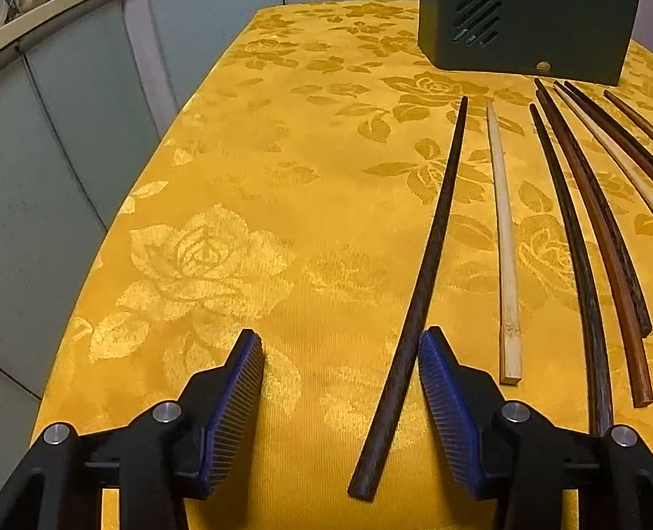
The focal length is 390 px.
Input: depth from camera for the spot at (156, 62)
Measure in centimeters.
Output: 91.5
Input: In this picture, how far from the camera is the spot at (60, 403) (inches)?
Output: 4.5
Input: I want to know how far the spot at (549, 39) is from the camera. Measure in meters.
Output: 0.250
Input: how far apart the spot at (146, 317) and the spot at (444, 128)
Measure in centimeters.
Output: 19.3
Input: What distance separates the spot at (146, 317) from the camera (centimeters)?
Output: 14.1
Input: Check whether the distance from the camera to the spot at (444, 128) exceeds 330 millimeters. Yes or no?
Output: no
